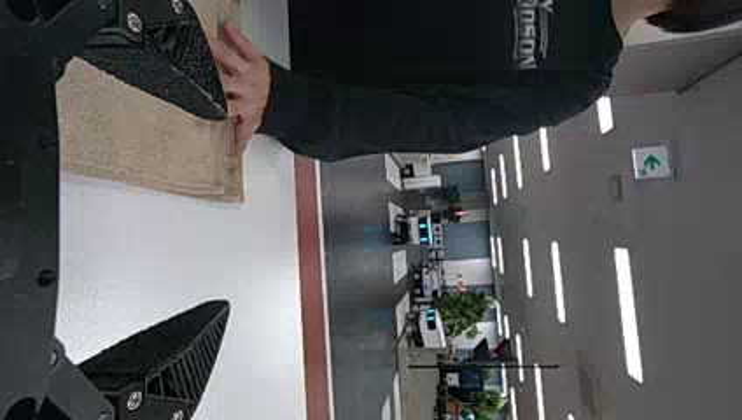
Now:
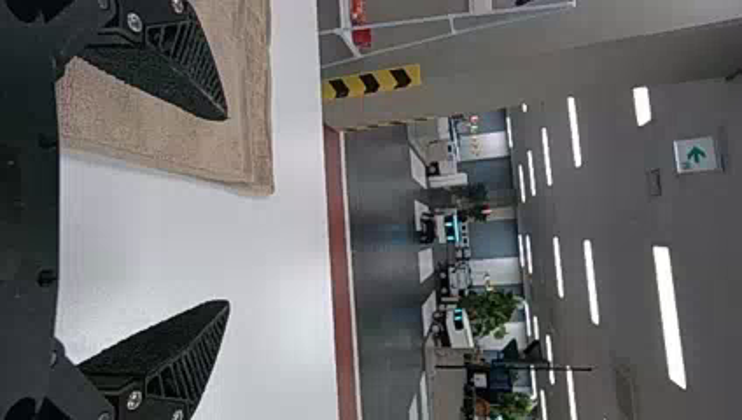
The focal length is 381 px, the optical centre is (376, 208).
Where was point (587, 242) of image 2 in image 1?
[554, 243]
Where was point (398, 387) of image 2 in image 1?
[371, 388]
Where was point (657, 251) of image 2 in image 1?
[617, 252]
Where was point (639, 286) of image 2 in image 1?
[602, 286]
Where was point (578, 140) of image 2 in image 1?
[546, 146]
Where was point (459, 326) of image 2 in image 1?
[432, 326]
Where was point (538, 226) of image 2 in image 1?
[509, 228]
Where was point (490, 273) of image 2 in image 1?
[463, 274]
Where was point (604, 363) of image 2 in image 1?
[570, 360]
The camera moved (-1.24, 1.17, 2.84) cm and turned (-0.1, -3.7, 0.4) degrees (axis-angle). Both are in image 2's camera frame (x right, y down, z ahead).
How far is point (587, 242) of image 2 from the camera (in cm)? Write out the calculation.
In image 1: (554, 243)
Lens distortion: small
With the camera's turn undone = (554, 243) rotated by (0.1, 3.7, -0.4) degrees = (585, 242)
Disparity in x = 585 - 587 = -2 px, too small to triangulate
Estimated depth ≈ 596.4 cm
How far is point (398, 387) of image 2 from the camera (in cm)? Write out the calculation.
In image 1: (371, 388)
Lens distortion: small
With the camera's turn undone = (371, 388) rotated by (0.1, 3.7, -0.4) degrees = (397, 387)
Disparity in x = 397 - 398 = -1 px, too small to triangulate
Estimated depth ≈ 429.7 cm
